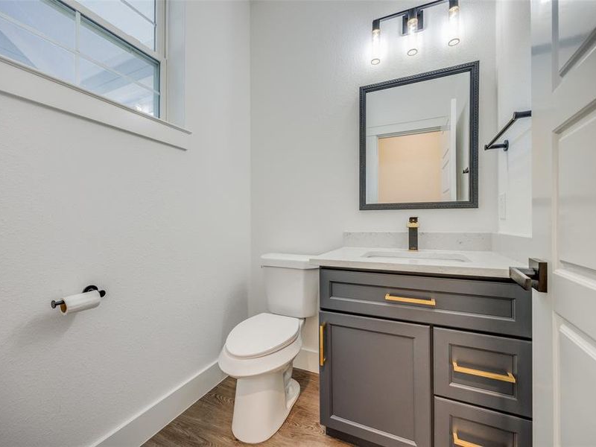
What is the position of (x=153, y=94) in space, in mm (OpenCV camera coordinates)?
(-830, -740, 1501)

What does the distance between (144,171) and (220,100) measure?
784 millimetres

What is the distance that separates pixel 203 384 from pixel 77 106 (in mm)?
1556

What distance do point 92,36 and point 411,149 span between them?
175cm

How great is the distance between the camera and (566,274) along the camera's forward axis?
527 mm

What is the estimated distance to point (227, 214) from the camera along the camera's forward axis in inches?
72.3

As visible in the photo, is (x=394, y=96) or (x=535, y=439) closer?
(x=535, y=439)

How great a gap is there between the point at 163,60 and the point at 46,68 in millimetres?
619

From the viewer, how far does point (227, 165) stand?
1836 millimetres

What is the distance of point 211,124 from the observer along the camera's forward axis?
66.5 inches

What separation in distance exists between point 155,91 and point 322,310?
152 centimetres

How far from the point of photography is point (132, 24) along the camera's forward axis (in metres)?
1.41

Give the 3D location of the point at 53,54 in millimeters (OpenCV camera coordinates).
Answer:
(-1016, -703, 1085)

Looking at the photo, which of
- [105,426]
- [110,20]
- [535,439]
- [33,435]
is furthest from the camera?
[110,20]

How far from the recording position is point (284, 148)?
1.96 m

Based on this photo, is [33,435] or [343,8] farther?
[343,8]

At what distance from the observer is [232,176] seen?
1.89 metres

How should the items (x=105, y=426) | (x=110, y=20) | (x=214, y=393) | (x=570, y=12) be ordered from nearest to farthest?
(x=570, y=12), (x=105, y=426), (x=110, y=20), (x=214, y=393)

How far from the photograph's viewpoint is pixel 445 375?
3.38ft

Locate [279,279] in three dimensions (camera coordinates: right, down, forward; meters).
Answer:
(-0.12, 0.36, 1.68)

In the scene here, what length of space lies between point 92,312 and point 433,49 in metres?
2.19

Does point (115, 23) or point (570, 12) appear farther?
point (115, 23)

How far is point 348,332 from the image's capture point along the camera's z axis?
3.94 ft
